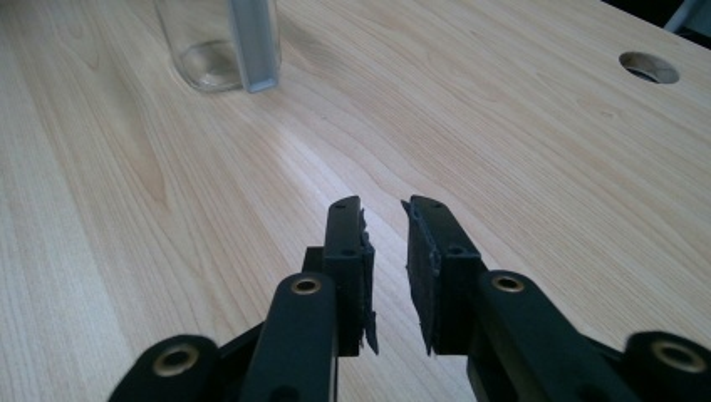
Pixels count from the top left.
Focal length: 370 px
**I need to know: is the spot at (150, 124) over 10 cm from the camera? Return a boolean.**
true

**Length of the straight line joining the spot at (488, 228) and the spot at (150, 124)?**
22.1 cm

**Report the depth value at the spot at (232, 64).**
27.2 cm

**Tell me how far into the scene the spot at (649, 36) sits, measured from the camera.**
36.2 cm

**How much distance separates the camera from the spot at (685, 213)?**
22.4 cm

